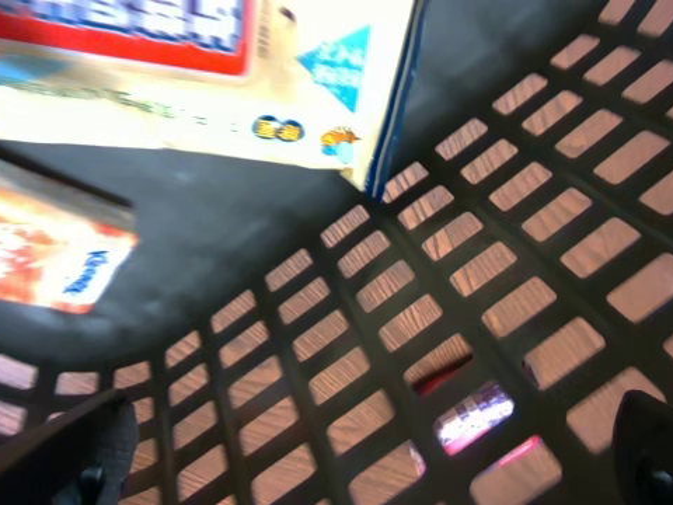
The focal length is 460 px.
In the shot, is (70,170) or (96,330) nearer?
(70,170)

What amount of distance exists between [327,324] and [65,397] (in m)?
0.131

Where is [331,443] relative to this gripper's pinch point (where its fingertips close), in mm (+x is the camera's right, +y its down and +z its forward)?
(-7, 37, 74)

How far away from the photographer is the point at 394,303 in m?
0.190

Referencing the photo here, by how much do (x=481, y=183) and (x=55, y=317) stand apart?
21.6 centimetres

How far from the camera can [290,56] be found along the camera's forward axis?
15.8 cm

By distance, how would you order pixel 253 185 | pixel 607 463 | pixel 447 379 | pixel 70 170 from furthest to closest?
pixel 253 185 > pixel 70 170 > pixel 447 379 > pixel 607 463

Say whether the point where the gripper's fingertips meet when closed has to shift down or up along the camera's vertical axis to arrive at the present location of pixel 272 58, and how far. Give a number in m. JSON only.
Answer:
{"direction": "up", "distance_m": 0.100}

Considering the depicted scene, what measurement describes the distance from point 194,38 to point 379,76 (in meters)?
0.067

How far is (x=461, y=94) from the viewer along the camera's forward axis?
22.9cm

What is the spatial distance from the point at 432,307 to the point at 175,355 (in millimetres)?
138

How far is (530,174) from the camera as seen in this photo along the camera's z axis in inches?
7.50

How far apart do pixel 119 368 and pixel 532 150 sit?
0.751 feet

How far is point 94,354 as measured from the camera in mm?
242

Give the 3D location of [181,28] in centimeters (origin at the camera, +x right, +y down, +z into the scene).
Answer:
(-4.8, -7.0, 14.6)

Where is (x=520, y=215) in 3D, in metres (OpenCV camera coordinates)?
(0.076, -0.015, 0.182)

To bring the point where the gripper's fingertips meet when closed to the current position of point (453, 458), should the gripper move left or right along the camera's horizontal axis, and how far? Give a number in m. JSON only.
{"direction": "right", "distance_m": 0.033}

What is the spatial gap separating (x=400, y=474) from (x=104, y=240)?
144 mm

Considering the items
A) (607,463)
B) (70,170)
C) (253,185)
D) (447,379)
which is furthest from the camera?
(253,185)

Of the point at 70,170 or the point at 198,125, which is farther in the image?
the point at 70,170

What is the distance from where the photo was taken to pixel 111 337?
0.246m

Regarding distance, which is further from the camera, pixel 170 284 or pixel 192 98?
pixel 170 284

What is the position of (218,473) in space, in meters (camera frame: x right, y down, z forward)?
(-0.048, 0.090, 0.189)

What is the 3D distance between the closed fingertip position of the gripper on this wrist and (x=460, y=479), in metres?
0.067

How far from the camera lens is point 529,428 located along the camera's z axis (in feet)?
0.451

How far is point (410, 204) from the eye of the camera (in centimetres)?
21.6

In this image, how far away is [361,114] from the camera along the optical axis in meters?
0.178
